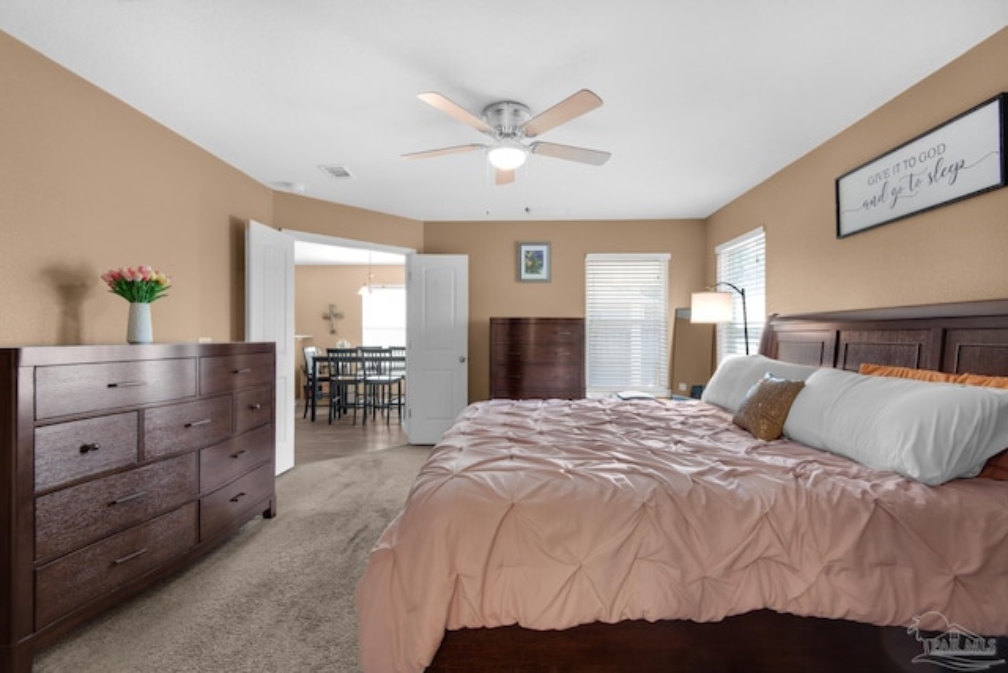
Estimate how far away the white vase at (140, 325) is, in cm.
215.4
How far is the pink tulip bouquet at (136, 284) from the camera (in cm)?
215.6
